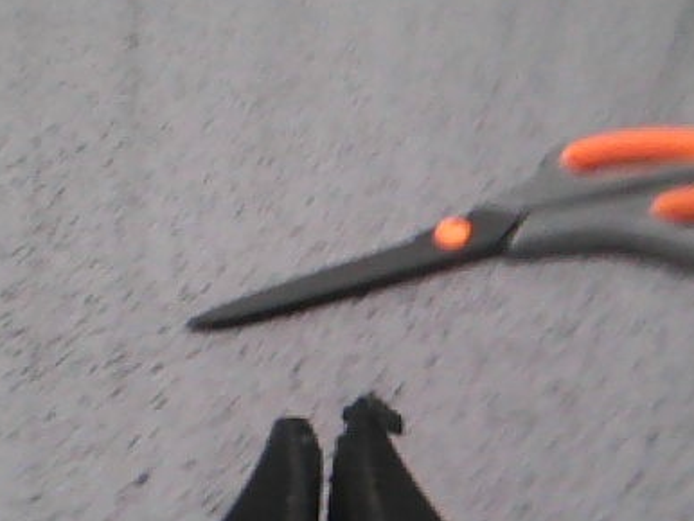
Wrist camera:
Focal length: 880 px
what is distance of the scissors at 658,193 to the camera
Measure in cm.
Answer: 28.2 centimeters
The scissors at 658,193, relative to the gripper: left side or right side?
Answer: right
